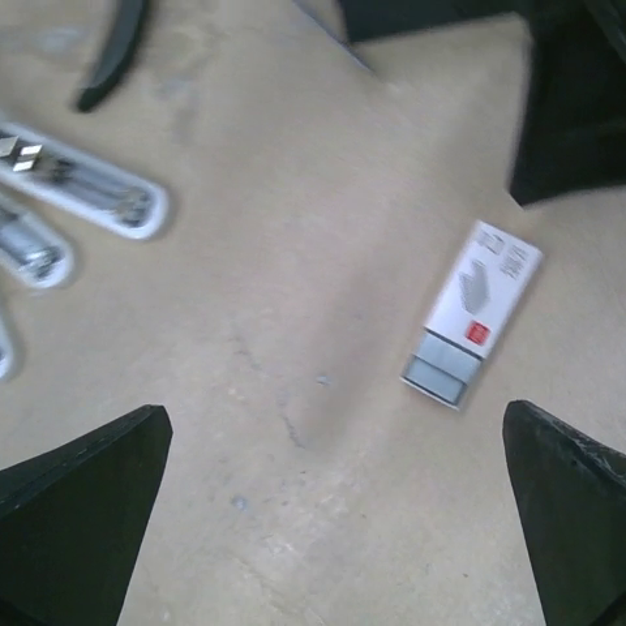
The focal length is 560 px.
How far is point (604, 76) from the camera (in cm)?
16.4
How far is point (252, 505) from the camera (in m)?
0.266
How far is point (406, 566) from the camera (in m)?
0.257
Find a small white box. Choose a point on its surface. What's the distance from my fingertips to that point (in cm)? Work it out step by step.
Where the fingertips would meet: at (336, 413), depth ~ 14.8 cm
Small white box: at (497, 264), depth ~ 24.7 cm
Ahead = object depth - fingertip depth = 24.7 - 14.8 = 9.9 cm
Right of the fingertips ~ 6.6 cm
Down from the fingertips ~ -4.9 cm
Distance = sqrt(ahead**2 + right**2 + down**2) = sqrt(9.9**2 + 6.6**2 + (-4.9)**2) = 12.9 cm
